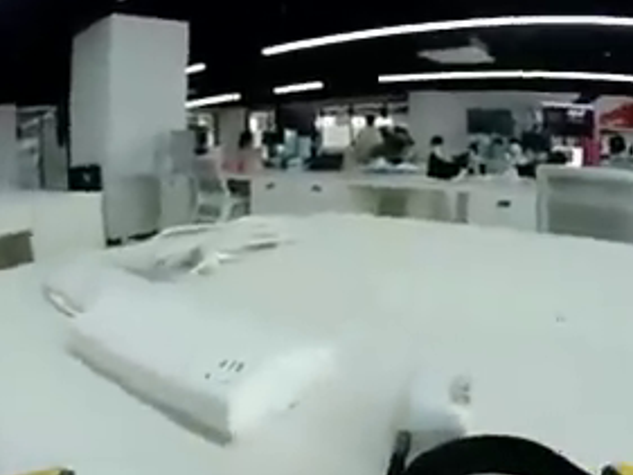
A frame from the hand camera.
Input: If you stretched a string from the spot at pixel column 525, row 208 straight to the charger seen at column 435, row 404, how long would it be? Round it.
Output: 2.1 m
Input: Which one is less deep in the scene, the spot at pixel column 84, row 323 or the charger seen at column 435, row 404?
Output: The charger seen at column 435, row 404
Input: Can you tell how far the power strip seen at column 197, row 356 is from the camera? Round it.
Output: 0.3 m
Input: What is the depth value of the spot at pixel column 201, row 187? Round it.
Output: 3.6 m
Input: how far apart the power strip seen at column 197, row 356 and the spot at pixel column 201, row 187
Round it.
Output: 3.4 m
Input: i need the depth for the spot at pixel column 86, row 163
Round it.
Output: 4.5 m
